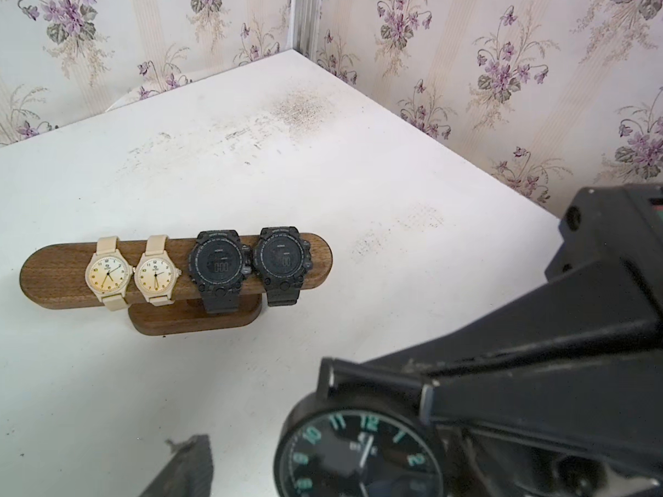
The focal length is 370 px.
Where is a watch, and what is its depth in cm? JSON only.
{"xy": [362, 468], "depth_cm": 8.7}
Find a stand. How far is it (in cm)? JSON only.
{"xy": [51, 271], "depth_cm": 29.6}
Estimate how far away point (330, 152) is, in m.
0.583
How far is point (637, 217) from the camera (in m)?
0.101
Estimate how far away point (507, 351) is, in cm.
9.1
